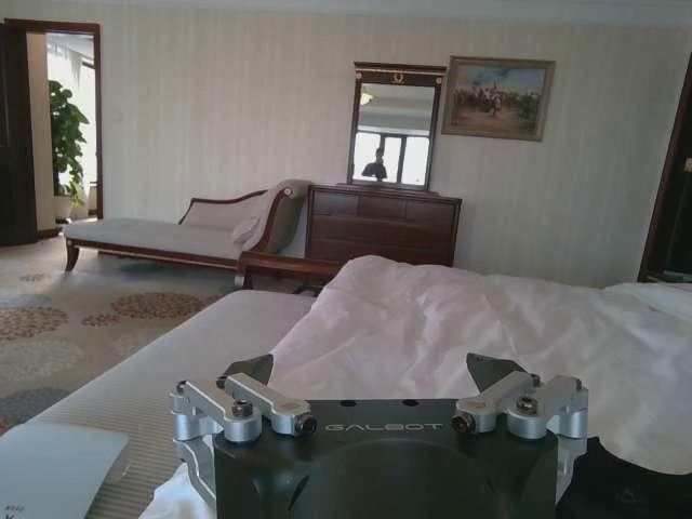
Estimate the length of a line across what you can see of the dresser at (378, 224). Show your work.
Real size ≈ 112.4 cm
Endpoints: (307, 221), (457, 229)
Apparent size = √((457 − 307)² + (229 − 221)²) = 150 px
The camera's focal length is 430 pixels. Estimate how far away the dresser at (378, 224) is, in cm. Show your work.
Distance = focal length × real size / apparent size = 430 × 112.4 / 150 = 322.2 cm
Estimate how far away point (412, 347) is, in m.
0.874
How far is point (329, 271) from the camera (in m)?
1.786
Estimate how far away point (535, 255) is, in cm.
352.6
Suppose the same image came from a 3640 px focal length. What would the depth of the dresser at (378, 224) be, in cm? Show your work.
Distance = focal length × real size / apparent size = 3640 × 112.4 / 150 = 2727.6 cm
